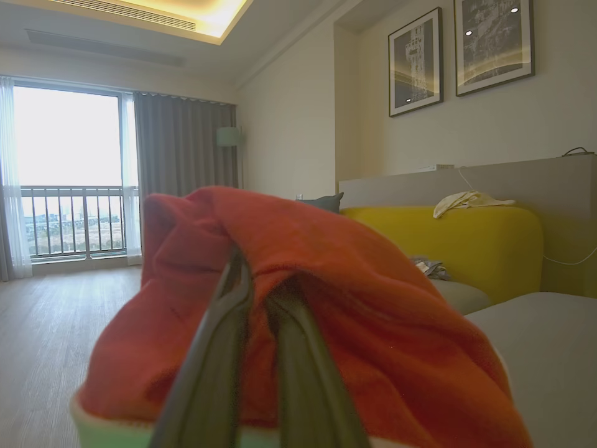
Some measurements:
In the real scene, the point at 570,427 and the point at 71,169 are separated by 3.85 m, point to point.
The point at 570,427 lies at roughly 0.45 m from the camera.
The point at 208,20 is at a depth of 2.68 m.
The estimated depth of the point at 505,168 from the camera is 1.46 m.
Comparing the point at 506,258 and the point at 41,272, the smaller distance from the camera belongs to the point at 506,258.
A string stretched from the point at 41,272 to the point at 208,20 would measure 2.92 m.
